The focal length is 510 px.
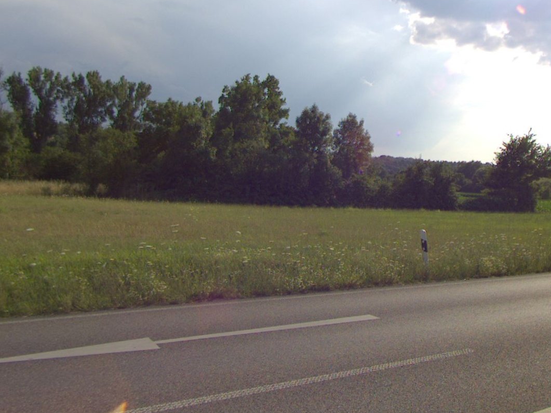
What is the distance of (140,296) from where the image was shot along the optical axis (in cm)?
794

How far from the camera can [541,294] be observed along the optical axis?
8.40 meters

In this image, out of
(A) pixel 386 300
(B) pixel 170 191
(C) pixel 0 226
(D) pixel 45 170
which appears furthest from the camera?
(D) pixel 45 170

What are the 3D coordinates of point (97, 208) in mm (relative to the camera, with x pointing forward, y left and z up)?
(16939, 5640, -64)

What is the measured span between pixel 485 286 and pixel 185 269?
5443mm

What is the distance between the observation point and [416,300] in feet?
25.6

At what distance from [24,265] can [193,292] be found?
108 inches

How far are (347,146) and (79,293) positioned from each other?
45.8 m

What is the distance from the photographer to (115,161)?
42408 mm

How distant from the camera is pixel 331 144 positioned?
5601 centimetres

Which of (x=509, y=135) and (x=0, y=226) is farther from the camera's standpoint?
(x=509, y=135)

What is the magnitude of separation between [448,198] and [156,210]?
42125 millimetres

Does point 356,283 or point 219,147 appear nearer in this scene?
point 356,283

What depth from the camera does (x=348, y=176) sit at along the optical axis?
5106 centimetres

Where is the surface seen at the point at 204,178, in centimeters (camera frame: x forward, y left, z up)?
(4584, 616, 242)

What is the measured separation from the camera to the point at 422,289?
8842 mm

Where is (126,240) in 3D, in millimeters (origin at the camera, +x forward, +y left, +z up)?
(11005, 3077, -687)

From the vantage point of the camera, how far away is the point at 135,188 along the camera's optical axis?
4301cm

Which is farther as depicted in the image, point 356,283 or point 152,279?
point 356,283

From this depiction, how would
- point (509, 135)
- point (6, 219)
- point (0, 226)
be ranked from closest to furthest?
point (0, 226) → point (6, 219) → point (509, 135)

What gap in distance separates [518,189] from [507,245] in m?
47.7

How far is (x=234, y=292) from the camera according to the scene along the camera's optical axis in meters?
8.55

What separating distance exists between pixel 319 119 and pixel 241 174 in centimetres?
942
